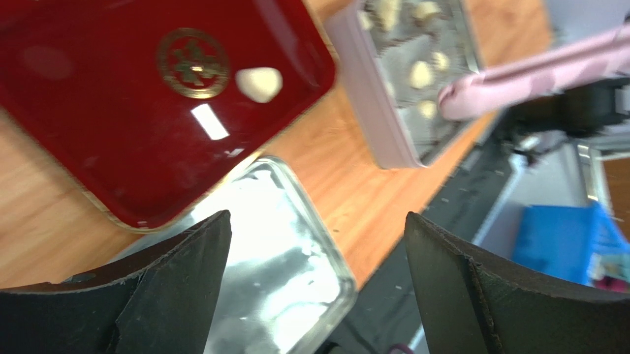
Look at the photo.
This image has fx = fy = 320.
Question: Tapping the red tray seen at [99, 55] on its left edge sends it which way, away from the centre or toward the centre of the image?
[A] toward the centre [B] away from the centre
Answer: A

Question: Panning which way, left or right, would carry the red tray seen at [99, 55] out of view before it ever reaches the centre?
[A] right [B] left
Answer: A

